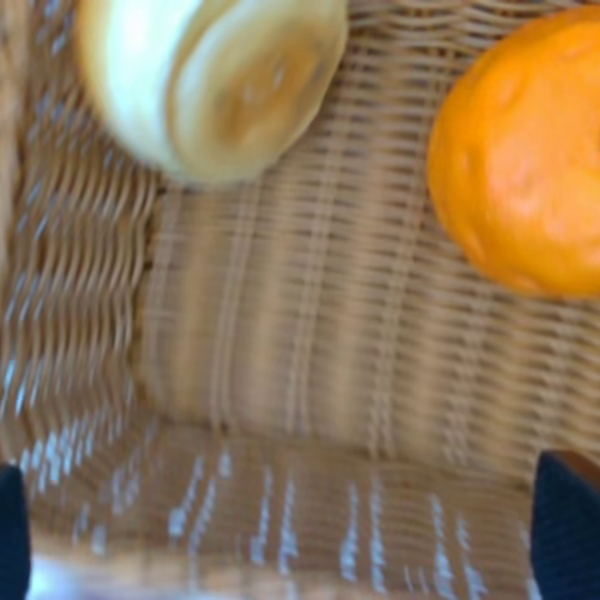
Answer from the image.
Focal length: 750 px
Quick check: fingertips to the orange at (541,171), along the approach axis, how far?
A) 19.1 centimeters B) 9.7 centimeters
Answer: B)
